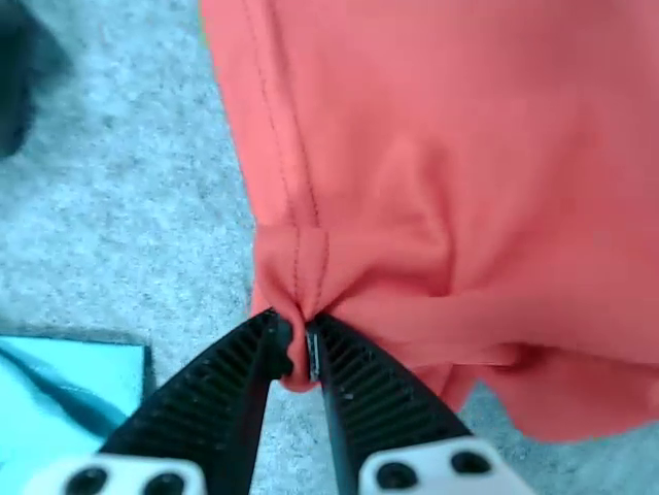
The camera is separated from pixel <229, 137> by 14.3 centimeters.
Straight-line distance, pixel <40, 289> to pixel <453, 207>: 13.2 centimeters.
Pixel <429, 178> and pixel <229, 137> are 6.1 centimeters apart.
